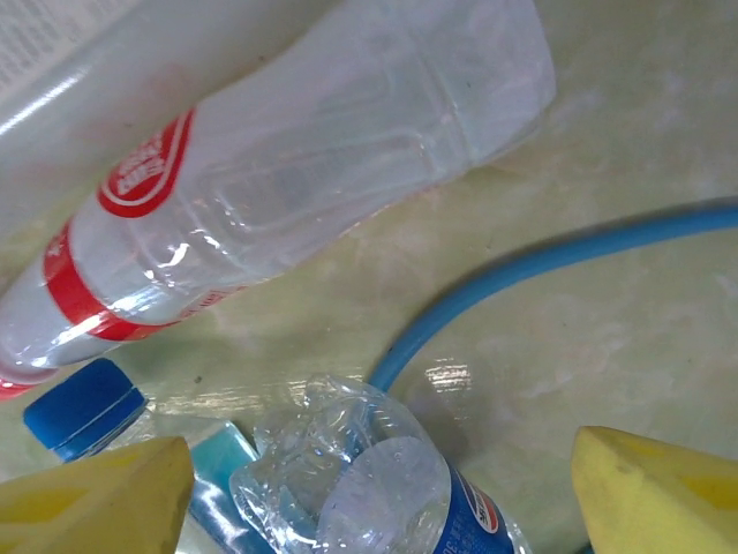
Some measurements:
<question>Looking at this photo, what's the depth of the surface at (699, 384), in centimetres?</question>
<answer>19 centimetres.</answer>
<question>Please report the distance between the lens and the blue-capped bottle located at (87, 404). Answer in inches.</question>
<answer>6 inches.</answer>
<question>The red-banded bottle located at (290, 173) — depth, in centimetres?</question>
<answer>11 centimetres.</answer>
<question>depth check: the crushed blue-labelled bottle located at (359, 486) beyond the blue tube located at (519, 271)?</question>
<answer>No.</answer>
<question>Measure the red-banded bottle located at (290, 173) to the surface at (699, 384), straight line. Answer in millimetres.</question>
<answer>190 millimetres.</answer>
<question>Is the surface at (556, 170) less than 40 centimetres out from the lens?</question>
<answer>Yes.</answer>
